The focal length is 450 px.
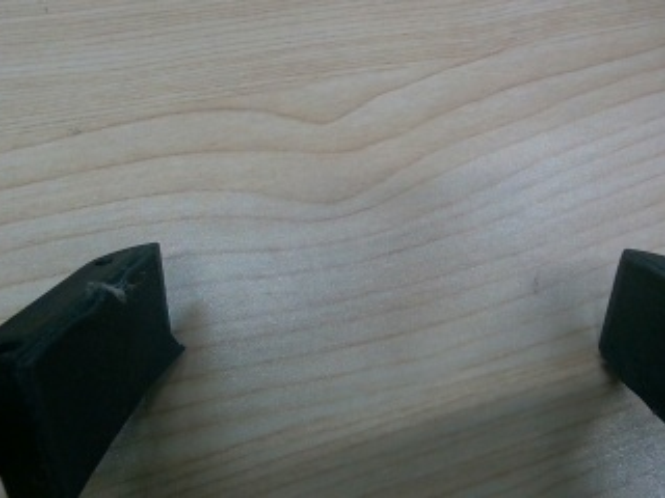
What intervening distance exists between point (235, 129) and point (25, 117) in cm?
5.8

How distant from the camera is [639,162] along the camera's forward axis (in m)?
0.115

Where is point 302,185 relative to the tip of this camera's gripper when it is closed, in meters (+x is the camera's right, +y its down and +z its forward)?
(-0.020, -0.023, 0.000)

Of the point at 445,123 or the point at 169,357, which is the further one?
the point at 445,123

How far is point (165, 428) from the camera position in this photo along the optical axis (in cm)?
9.0

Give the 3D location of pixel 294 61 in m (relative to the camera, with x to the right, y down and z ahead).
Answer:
(-0.011, -0.055, 0.131)

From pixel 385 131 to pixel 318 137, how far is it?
18 mm

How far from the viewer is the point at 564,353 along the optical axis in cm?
9.5

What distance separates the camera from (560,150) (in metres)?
0.117

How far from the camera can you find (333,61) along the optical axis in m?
0.131

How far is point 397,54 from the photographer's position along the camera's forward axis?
0.132 meters

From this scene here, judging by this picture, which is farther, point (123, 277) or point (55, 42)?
point (55, 42)

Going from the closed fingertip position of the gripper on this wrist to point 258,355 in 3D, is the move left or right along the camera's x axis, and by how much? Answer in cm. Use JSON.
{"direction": "left", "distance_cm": 2.8}

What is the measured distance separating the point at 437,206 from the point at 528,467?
0.060 metres

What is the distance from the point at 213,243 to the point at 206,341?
2.3 cm

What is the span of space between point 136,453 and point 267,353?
0.031 m

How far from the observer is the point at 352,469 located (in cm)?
8.6

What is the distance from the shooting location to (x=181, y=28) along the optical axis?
13.8 cm

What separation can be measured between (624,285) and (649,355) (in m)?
0.012

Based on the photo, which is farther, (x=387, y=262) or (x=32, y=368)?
(x=387, y=262)

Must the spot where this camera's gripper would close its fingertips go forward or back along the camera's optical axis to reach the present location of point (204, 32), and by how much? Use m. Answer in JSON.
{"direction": "forward", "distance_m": 0.024}

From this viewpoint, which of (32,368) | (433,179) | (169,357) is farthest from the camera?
(433,179)

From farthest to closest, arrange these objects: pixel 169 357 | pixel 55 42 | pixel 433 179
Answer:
pixel 55 42, pixel 433 179, pixel 169 357

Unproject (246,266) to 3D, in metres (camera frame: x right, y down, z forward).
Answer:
(-0.020, 0.004, 0.104)

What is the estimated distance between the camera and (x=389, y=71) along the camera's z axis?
0.424ft

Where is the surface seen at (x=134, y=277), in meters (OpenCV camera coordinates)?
(-0.033, 0.005, 0.075)

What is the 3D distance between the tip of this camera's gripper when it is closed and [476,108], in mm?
55
